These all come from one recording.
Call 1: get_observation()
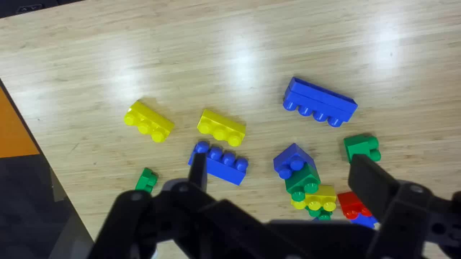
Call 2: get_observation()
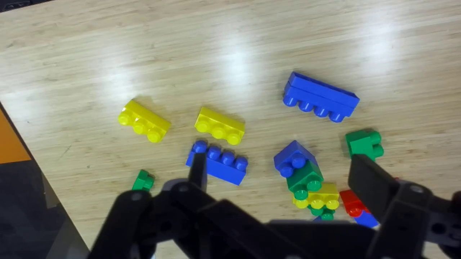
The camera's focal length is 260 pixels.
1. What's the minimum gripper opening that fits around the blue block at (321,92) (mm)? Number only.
61
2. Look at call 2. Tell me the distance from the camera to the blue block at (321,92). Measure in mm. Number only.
480
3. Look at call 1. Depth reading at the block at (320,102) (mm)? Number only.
499
